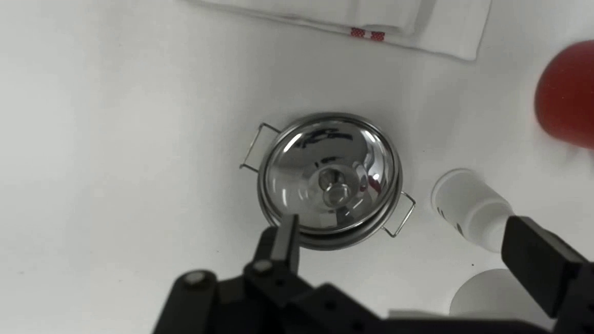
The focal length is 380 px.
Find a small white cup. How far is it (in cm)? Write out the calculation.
Pixel: (475, 209)
Opposite edges: (457, 229), (492, 190)
Apparent size = √((492 − 457)² + (229 − 190)²) = 52 px
Physical size ≈ 3.8 cm
Distance = focal length × physical size ÷ apparent size = 380 × 3.8 ÷ 52 = 27.8 cm
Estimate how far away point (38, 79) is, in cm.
23.1
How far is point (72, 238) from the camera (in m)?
0.271
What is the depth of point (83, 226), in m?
0.269
